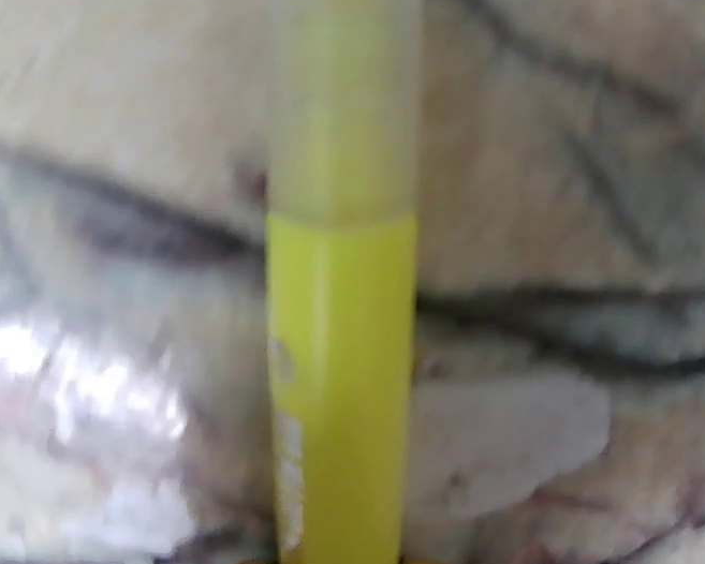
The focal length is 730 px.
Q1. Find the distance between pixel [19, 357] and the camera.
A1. Looks like 90 mm.

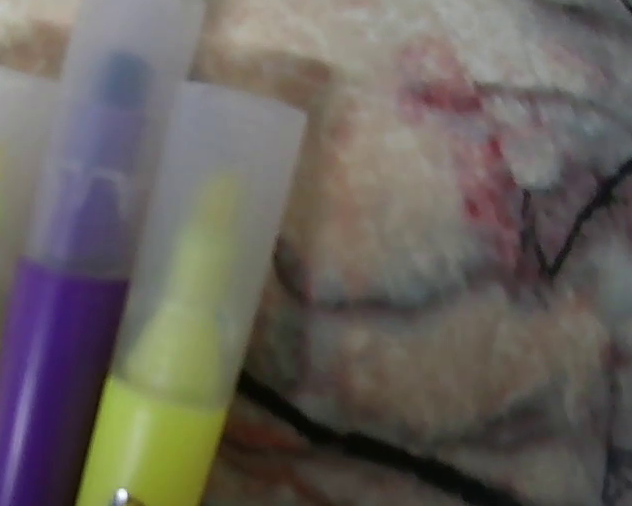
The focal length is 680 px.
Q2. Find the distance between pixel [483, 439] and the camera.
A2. Looks like 90 mm.

